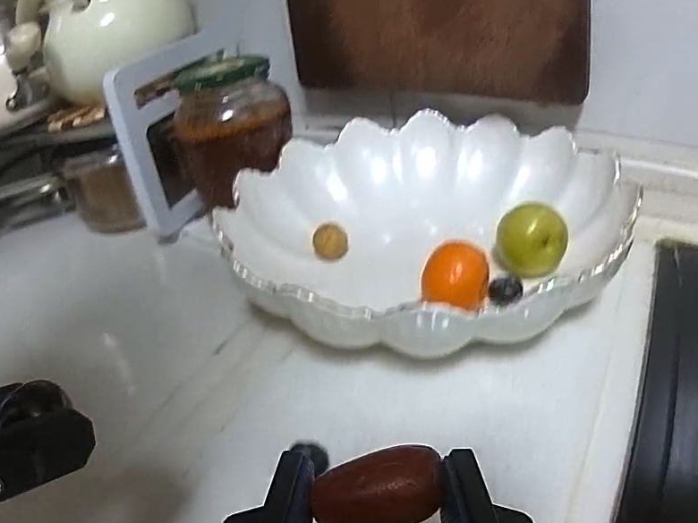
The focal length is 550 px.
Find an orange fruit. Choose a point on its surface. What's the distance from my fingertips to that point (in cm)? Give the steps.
Where the fingertips would meet: at (379, 468), depth ≈ 12.9 cm
Orange fruit: at (455, 273), depth ≈ 31.2 cm
Ahead = object depth − fingertip depth = 31.2 − 12.9 = 18.3 cm
Right of the fingertips ≈ 4.4 cm
Down from the fingertips ≈ -6.1 cm
Distance = √(ahead² + right² + down²) = √(18.3² + 4.4² + (-6.1)²) = 19.8 cm
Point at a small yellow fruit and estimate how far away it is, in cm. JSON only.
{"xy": [330, 240], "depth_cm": 39.6}
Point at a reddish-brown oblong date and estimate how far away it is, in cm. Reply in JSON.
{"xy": [385, 491], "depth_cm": 11.2}
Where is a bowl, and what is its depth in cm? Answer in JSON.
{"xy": [410, 188], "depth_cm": 46.2}
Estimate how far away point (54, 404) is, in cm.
14.3
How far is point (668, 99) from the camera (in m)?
0.376
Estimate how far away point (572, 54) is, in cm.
36.3
